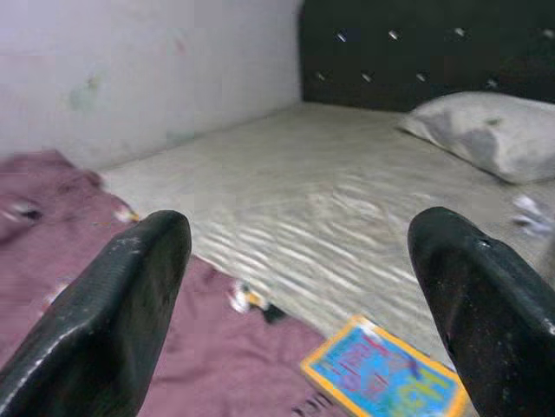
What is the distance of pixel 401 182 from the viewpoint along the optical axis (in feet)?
3.355

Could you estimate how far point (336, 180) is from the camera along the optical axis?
1066mm

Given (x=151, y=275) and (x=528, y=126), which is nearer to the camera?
(x=151, y=275)

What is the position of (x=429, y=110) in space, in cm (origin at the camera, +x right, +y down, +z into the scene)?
(54.6, -35.7, 127.8)

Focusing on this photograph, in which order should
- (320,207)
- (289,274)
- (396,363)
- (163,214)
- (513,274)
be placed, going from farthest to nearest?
(320,207) → (289,274) → (396,363) → (163,214) → (513,274)

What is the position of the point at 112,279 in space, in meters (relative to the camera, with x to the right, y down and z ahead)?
(-0.030, 0.013, 0.064)

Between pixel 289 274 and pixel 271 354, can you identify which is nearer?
pixel 271 354

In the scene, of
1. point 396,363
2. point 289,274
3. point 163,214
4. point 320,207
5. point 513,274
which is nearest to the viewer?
point 513,274

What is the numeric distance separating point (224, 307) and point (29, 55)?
1.027 m

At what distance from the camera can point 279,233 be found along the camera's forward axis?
84.0cm

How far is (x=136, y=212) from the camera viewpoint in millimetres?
991

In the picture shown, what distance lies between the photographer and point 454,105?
3.912ft

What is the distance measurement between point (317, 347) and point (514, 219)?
0.586m

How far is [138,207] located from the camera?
1020mm

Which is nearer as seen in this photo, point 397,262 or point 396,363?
point 396,363

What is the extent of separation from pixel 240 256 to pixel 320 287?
0.650 ft

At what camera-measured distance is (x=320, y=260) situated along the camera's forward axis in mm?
738

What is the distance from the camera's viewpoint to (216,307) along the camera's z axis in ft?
2.009

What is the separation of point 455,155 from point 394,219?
0.471m

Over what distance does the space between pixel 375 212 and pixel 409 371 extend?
460mm

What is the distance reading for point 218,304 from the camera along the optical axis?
61.8cm

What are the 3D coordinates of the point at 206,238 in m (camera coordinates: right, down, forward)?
(-0.171, 0.069, 0.847)

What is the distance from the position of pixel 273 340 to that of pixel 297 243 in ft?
0.953
